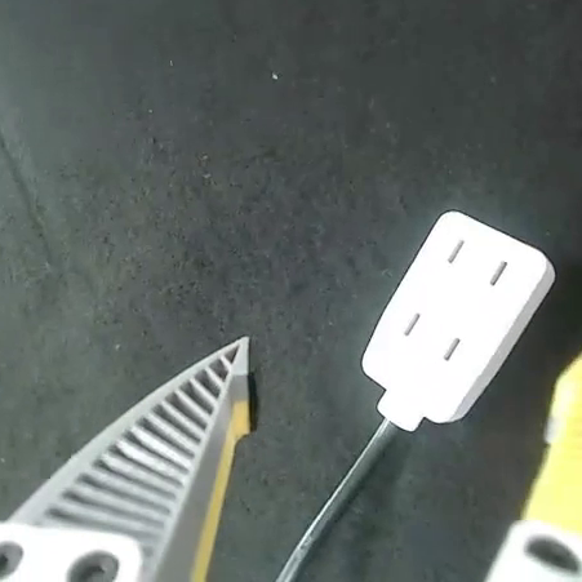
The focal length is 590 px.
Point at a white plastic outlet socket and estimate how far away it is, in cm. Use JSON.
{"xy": [471, 291], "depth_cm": 14.2}
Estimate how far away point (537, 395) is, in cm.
15.0
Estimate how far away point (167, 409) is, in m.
0.103
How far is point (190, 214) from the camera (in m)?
0.218
